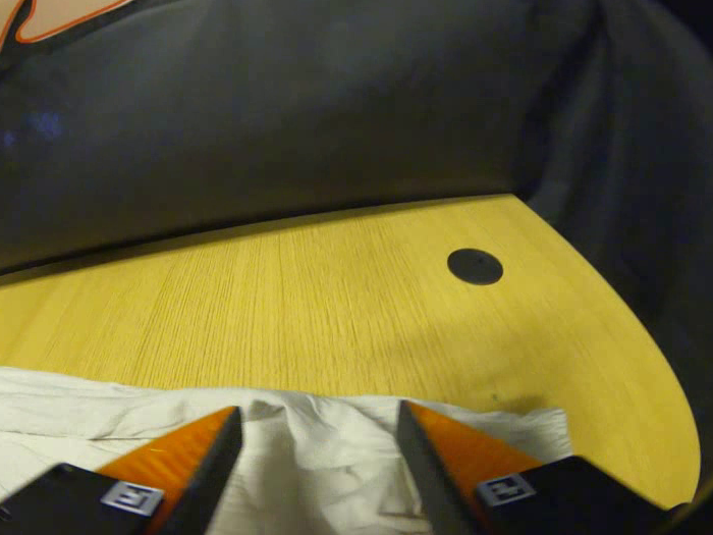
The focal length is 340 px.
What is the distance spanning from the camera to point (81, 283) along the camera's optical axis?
27.5 cm

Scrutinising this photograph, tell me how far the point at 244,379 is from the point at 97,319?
6.89 inches

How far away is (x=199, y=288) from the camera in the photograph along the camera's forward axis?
27.1cm

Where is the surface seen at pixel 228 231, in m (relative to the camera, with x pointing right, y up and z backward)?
(-0.145, 0.047, -0.350)

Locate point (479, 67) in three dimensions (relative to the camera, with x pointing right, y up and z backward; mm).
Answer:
(141, 242, -272)

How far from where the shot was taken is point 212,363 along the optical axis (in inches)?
8.30

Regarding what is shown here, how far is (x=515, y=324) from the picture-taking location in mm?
246

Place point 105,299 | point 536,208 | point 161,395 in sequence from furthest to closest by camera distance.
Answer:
1. point 536,208
2. point 105,299
3. point 161,395

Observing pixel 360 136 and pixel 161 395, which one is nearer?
pixel 161 395

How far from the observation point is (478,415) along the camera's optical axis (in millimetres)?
174

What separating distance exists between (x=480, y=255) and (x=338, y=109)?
0.714 ft

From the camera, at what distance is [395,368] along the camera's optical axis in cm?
21.8

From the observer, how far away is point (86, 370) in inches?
7.40

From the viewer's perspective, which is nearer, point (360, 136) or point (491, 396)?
point (491, 396)

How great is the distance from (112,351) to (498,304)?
335mm

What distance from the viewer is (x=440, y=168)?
36.9 cm

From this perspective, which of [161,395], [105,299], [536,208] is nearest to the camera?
[161,395]

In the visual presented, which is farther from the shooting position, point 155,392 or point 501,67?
point 501,67

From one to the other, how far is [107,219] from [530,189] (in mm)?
562

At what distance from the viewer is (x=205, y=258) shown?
1.011 ft

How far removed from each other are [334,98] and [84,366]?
1.189 ft

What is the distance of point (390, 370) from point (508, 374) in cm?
8.9

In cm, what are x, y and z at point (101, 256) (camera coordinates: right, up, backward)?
(-31.8, 1.9, -31.8)
